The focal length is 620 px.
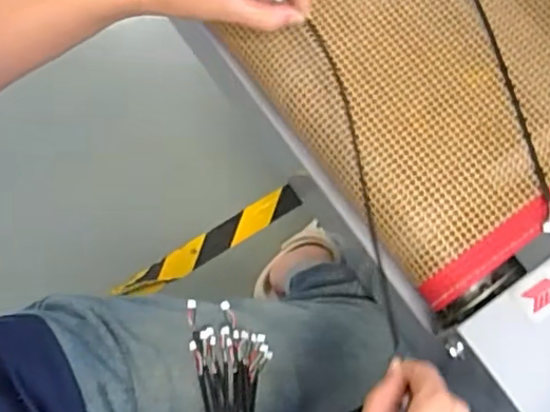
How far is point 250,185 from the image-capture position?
3.888ft

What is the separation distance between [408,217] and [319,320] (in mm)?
158

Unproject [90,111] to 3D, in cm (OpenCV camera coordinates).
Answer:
(-33.3, -17.2, 116.7)

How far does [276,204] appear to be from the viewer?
1.03 m

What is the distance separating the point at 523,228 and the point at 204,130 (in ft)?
2.72

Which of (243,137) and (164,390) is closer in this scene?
(164,390)

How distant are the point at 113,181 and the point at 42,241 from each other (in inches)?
6.81

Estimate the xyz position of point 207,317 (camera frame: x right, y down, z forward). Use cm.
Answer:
(-5.4, 9.1, 51.0)

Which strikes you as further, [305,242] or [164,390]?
[305,242]

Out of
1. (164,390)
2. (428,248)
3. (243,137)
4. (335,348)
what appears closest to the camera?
(428,248)

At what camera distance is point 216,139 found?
3.846ft

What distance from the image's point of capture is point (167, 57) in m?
1.12

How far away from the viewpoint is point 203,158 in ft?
3.90

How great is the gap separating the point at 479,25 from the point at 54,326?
0.39 meters

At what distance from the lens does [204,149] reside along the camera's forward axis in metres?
1.18

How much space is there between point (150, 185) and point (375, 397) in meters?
0.94

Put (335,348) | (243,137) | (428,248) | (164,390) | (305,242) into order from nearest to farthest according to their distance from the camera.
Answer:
(428,248)
(164,390)
(335,348)
(305,242)
(243,137)

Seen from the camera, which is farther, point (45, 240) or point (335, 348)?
point (45, 240)

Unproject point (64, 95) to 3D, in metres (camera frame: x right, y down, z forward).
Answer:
(-0.373, -0.197, 1.153)

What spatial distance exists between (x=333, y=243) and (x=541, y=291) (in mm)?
548

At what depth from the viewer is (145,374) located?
18.52 inches

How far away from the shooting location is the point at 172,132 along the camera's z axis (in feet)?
3.87

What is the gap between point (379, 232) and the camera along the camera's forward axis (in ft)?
1.44
